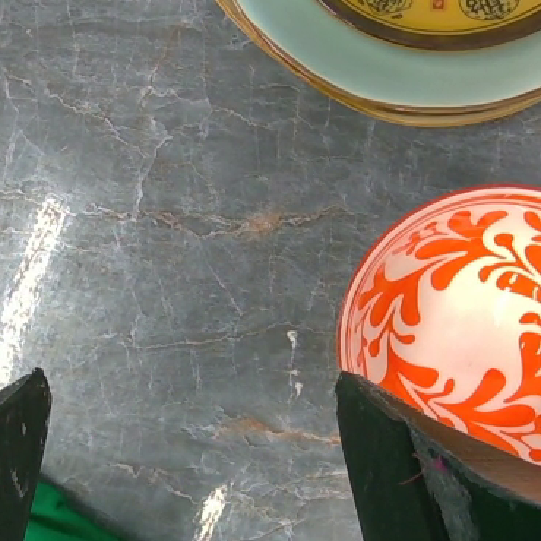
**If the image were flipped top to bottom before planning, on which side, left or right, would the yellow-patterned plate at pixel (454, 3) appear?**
Right.

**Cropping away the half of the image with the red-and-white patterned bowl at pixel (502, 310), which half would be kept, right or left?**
Left.

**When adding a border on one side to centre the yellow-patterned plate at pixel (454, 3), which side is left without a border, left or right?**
Left.

